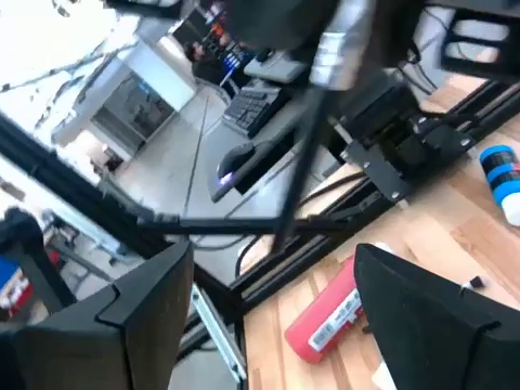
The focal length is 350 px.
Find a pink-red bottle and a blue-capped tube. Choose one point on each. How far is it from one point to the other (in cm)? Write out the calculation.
Pink-red bottle: pixel (326, 314), depth ~ 40.1 cm
Blue-capped tube: pixel (508, 186), depth ~ 35.4 cm
Gap in the image plane ~ 22.6 cm
Depth gap = 40.1 - 35.4 = 4.7 cm
Distance = sqrt(gap in the image plane**2 + depth gap**2) = sqrt(22.6**2 + 4.7**2) = 23.1 cm
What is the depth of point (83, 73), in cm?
427.2
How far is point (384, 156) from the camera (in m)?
0.505
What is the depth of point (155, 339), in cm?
7.4
